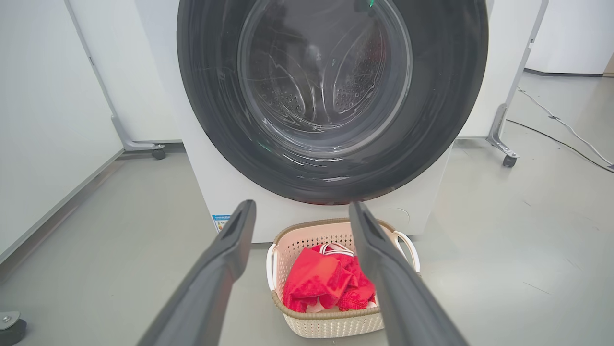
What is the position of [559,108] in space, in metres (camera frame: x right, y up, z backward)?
(1.750, 0.427, -1.545)

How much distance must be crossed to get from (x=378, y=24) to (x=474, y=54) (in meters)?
0.15

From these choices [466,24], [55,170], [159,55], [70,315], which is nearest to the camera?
[466,24]

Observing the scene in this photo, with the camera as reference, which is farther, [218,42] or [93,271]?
[93,271]

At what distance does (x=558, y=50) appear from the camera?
2213mm

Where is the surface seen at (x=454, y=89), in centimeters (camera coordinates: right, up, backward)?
(21.7, 11.8, -34.0)

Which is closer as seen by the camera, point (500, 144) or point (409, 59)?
point (409, 59)

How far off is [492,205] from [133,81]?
1.46 meters

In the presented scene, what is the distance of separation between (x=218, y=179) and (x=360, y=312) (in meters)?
0.39

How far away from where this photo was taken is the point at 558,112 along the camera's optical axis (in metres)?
1.48

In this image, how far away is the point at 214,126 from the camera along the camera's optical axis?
0.44 meters

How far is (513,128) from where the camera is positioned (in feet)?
4.25

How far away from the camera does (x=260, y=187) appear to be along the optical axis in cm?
54.7

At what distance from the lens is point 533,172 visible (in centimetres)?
92.0

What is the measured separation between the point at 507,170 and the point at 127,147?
1.72 meters

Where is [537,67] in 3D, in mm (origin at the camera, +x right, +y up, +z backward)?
(2429, 1078, -2347)

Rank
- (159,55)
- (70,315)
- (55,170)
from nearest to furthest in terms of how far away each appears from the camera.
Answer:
(159,55), (70,315), (55,170)

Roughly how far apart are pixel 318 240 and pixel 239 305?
0.23 meters

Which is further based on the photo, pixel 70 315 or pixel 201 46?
pixel 70 315

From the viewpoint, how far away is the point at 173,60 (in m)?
0.40

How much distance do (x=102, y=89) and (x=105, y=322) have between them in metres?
0.94

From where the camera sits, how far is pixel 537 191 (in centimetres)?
82.6

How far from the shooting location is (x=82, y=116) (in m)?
0.89
